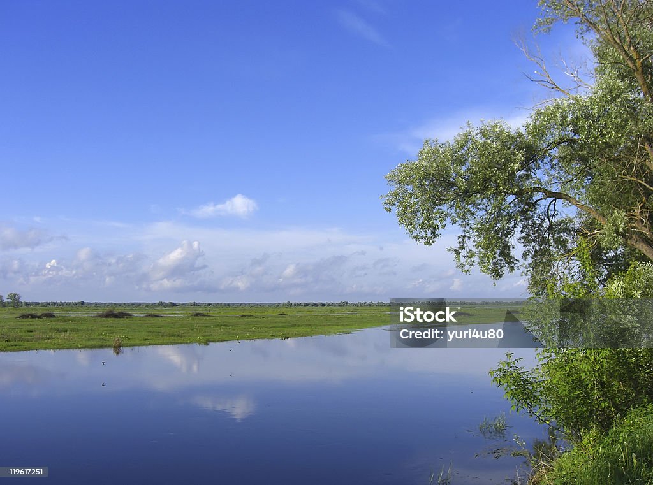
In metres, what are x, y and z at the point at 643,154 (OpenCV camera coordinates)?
(11.32, -3.15, 18.34)

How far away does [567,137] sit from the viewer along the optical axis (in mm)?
18609

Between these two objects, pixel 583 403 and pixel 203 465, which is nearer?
pixel 583 403

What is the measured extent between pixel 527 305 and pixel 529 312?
21cm

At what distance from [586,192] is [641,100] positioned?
3.75m

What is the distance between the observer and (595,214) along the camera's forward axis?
59.9ft

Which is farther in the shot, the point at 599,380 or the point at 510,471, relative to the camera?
the point at 510,471

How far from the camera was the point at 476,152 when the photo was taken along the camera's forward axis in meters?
19.4

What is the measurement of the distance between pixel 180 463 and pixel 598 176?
18.3 m

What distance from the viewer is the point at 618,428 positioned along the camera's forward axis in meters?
13.1

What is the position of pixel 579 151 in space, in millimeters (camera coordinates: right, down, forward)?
(9356, -3374, 18984)

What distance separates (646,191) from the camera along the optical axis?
18984mm

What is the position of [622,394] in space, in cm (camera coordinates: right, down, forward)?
(809, 417, 1405)

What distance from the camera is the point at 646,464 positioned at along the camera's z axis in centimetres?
1188

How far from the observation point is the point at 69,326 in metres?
67.0

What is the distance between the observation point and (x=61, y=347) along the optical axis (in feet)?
163

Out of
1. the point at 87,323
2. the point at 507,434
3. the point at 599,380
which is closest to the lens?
the point at 599,380

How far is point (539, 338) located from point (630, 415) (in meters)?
2.87

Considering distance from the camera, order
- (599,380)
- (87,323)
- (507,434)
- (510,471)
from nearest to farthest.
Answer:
(599,380) → (510,471) → (507,434) → (87,323)

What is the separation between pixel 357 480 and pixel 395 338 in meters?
56.2

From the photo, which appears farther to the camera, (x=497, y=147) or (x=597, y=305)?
(x=497, y=147)

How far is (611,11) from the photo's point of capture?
18.7m

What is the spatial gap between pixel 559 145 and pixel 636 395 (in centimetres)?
924
